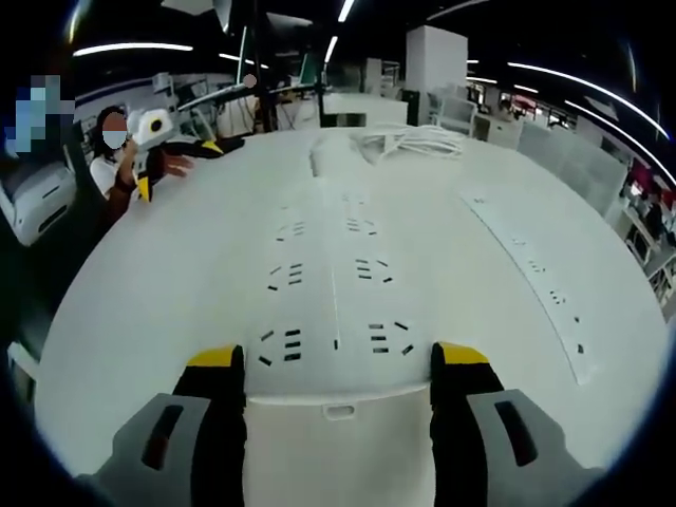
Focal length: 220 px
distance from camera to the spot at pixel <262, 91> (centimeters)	74.4
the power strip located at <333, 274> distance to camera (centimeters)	12.8
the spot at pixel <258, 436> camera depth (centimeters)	8.4
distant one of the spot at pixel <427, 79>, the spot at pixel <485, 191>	spot at pixel <427, 79>
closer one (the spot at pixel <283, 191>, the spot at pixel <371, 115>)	spot at pixel <283, 191>
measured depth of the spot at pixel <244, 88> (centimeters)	60.0
